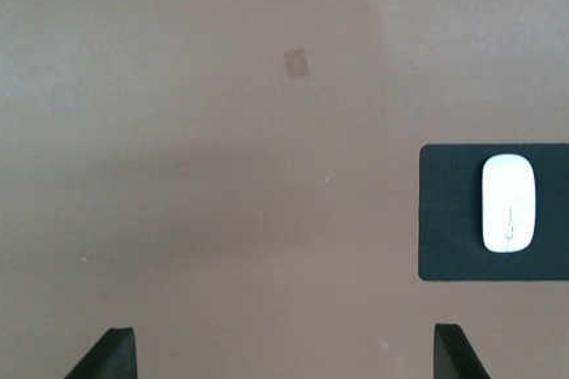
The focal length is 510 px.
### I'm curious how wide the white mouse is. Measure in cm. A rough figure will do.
6

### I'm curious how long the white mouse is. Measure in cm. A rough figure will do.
11

